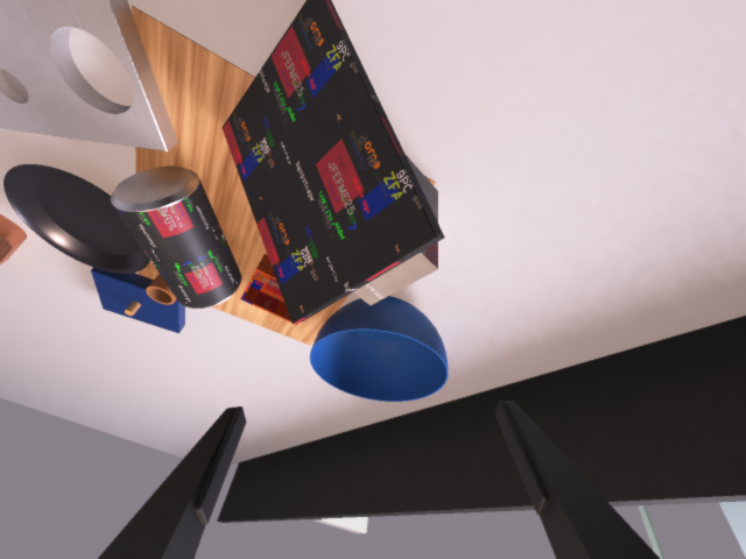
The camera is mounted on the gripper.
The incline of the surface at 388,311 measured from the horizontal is 75°.
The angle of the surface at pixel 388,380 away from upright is 15°.
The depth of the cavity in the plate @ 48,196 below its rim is 1.3 cm.
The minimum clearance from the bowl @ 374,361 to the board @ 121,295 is 18.5 cm.
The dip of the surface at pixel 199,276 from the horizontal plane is 37°.
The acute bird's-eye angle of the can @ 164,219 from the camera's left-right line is 88°.
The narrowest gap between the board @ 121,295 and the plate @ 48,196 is 0.9 cm.
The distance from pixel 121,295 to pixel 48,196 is 13.4 cm.
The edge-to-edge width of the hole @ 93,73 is 5.2 cm.
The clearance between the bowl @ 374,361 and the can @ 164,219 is 9.5 cm.
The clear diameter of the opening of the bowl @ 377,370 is 14.4 cm.
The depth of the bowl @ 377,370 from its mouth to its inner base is 6.6 cm.
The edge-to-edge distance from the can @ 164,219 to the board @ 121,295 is 6.7 cm.
